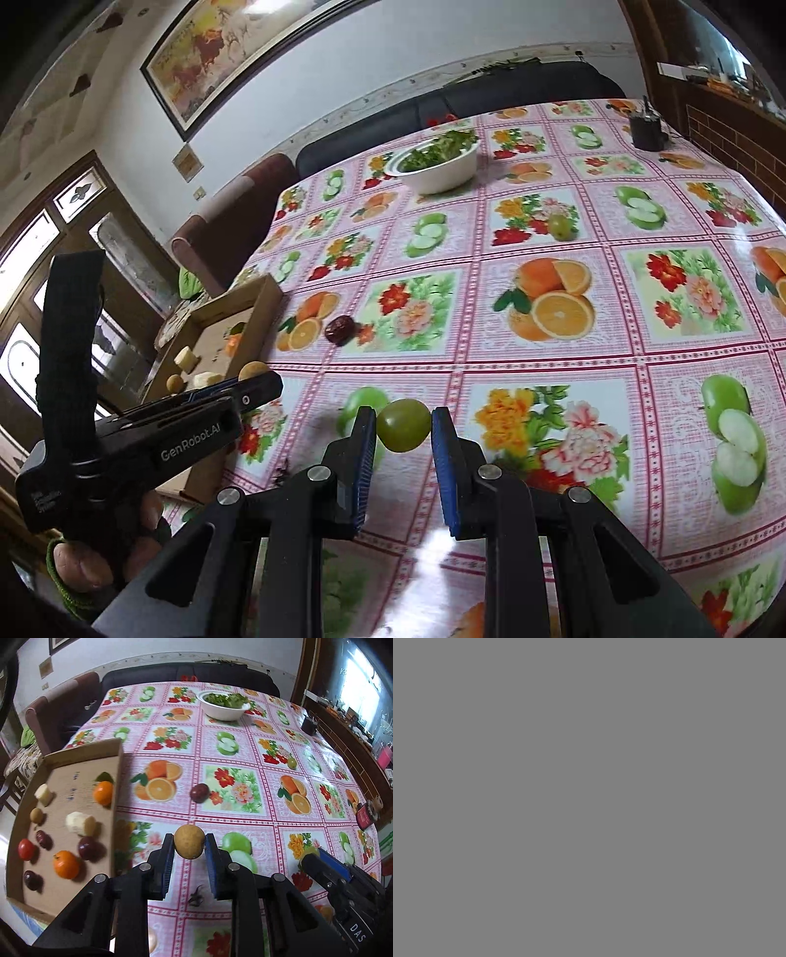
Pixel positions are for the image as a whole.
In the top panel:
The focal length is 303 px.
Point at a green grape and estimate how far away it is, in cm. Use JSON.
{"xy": [403, 430], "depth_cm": 12.2}
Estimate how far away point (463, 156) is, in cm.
33.7
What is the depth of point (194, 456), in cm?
9.0
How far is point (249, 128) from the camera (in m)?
1.538
